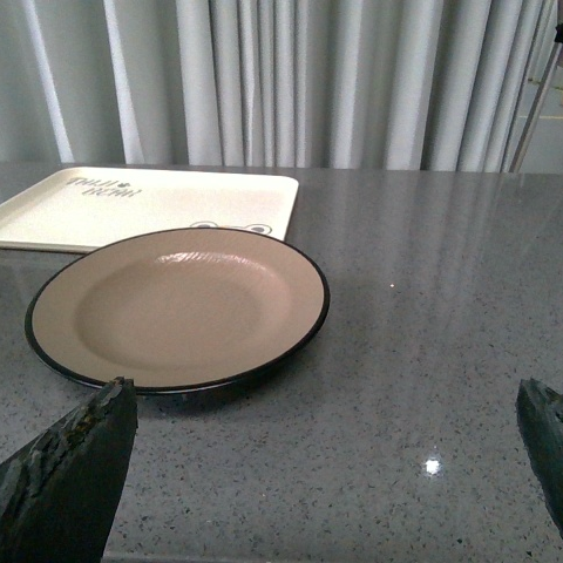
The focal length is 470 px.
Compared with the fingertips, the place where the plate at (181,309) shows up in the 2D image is higher.
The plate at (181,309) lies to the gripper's left.
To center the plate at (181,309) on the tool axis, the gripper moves 9.2 centimetres to the left and 14.3 centimetres down.
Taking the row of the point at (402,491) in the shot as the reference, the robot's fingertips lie above it.
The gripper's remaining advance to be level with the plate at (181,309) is 25.5 centimetres.
